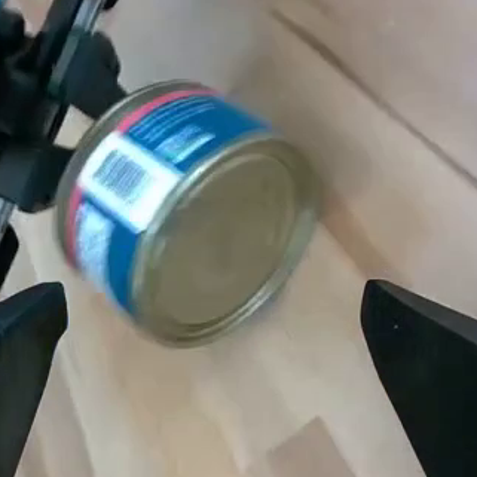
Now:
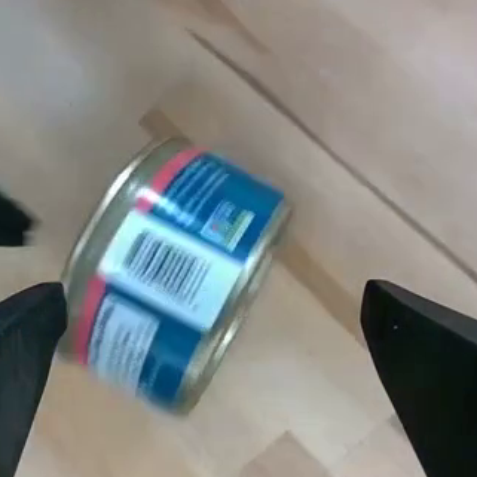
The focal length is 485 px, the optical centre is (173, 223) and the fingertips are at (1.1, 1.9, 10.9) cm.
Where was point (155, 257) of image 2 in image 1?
[115, 169]
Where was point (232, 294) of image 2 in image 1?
[167, 200]
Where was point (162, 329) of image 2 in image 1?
[115, 233]
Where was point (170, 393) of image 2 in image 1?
[123, 297]
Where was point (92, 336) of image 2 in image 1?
[77, 244]
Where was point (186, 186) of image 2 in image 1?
[165, 113]
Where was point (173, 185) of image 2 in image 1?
[154, 111]
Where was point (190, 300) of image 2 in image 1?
[131, 205]
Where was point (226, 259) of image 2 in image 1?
[169, 169]
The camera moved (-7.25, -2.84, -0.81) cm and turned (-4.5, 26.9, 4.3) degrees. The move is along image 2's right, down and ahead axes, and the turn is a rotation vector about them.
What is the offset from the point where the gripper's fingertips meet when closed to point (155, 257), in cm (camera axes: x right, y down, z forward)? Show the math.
Same point in image 1: (115, 169)
Lens distortion: small
Without the rotation = (115, 169) rotated by (4.5, -26.9, -4.3) degrees = (-160, 130)
Parallax in x = -160 - 155 = -315 px
Pixels from centre = -160 - 173 = -333 px
Depth = (focal length * move right - pixels from centre * move ahead) / parallax = (485 * (-7.25) - (-333) * (-0.81)) / (-315) = (-3516.25 - 269.73) / (-315) = -3785.98 / (-315) = 12.0 cm
Right of the camera = (x - centre x) * depth / focal length = (155 - 173) * 12.0 / 485 = -0.4 cm
Down from the camera = (y - centre y) * depth / focal length = (257 - 223) * 12.0 / 485 = 0.8 cm
Offset = (right, down, depth) - fingertips = (-0.4, 0.8, 12.0) - (1.1, 1.9, 10.9) = (-1.5, -1.1, 1.1) cm
Between the fingers? maybe
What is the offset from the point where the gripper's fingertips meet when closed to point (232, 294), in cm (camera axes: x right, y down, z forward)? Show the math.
Same point in image 1: (167, 200)
Lens distortion: small
Without the rotation = (167, 200) rotated by (4.5, -26.9, -4.3) degrees = (-85, 165)
Parallax in x = -85 - 232 = -317 px
Pixels from centre = -85 - 173 = -258 px
Depth = (focal length * move right - pixels from centre * move ahead) / parallax = (485 * (-7.25) - (-258) * (-0.81)) / (-317) = (-3516.25 - 208.98) / (-317) = -3725.23 / (-317) = 11.8 cm
Right of the camera = (x - centre x) * depth / focal length = (232 - 173) * 11.8 / 485 = 1.4 cm
Down from the camera = (y - centre y) * depth / focal length = (294 - 223) * 11.8 / 485 = 1.7 cm
Offset = (right, down, depth) - fingertips = (1.4, 1.7, 11.8) - (1.1, 1.9, 10.9) = (0.3, -0.2, 0.9) cm
Between the fingers? maybe
